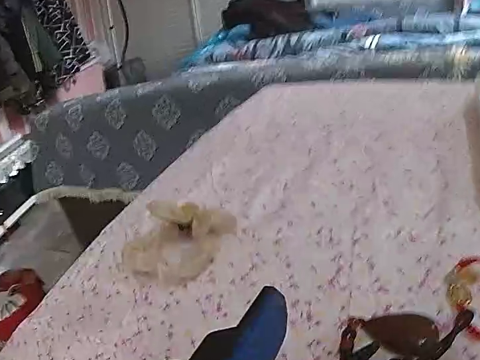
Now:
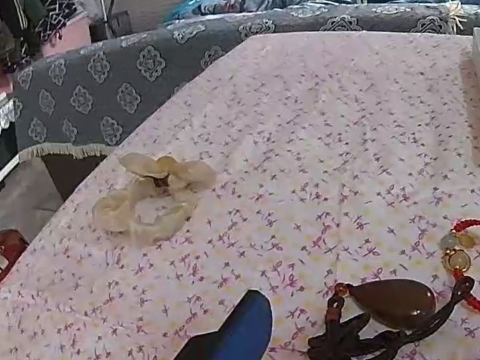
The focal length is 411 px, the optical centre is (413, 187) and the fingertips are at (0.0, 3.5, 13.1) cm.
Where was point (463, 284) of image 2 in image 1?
[464, 315]
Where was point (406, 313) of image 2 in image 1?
[412, 343]
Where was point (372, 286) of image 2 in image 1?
[382, 319]
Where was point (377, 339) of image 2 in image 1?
out of view
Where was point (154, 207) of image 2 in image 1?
[179, 250]
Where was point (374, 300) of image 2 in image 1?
[383, 331]
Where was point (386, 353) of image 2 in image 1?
out of view
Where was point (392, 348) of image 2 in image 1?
out of view
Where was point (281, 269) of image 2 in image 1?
[299, 306]
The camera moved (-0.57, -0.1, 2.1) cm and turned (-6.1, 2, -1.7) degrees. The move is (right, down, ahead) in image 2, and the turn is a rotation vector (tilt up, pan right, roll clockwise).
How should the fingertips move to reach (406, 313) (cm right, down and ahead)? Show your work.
Match in image 1: (412, 343)
Lens distortion: too large to triangulate
Depth ≈ 17.2 cm
Right of the camera ≈ -0.3 cm
Down from the camera ≈ 5.5 cm
Offset = (right, down, depth) − fingertips = (-0.3, 5.5, 17.2) − (0.0, 3.5, 13.1) = (-0.3, 2.0, 4.1) cm
If I closed now, would that point be between the fingertips? no
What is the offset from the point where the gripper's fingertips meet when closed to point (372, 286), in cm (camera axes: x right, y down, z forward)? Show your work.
Match in image 1: (382, 319)
Lens distortion: too large to triangulate
Depth ≈ 18.5 cm
Right of the camera = (x − centre x) × depth / focal length = (372 − 413) × 18.5 / 411 = -1.8 cm
Down from the camera = (y − centre y) × depth / focal length = (286 − 187) × 18.5 / 411 = 4.5 cm
Offset = (right, down, depth) − fingertips = (-1.8, 4.5, 18.5) − (0.0, 3.5, 13.1) = (-1.8, 1.0, 5.4) cm
If I closed now, would that point be between the fingertips? no
